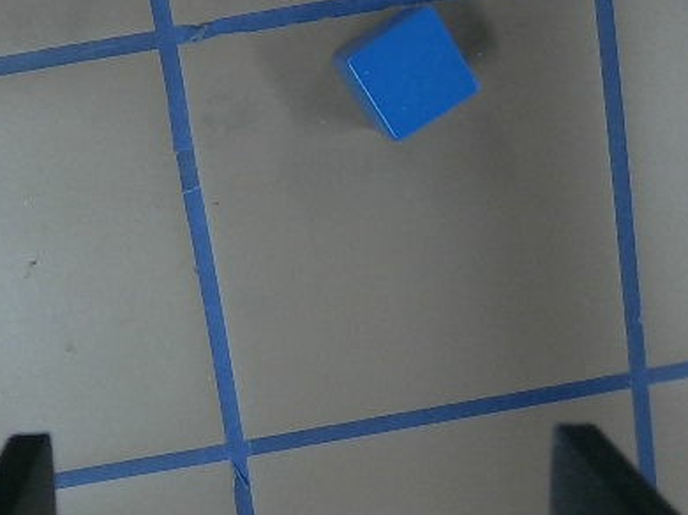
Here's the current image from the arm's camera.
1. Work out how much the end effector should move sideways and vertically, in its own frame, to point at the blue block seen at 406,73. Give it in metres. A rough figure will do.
Move 0.07 m right and 0.07 m up.
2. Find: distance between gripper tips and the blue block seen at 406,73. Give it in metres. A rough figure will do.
My estimate: 0.27 m.
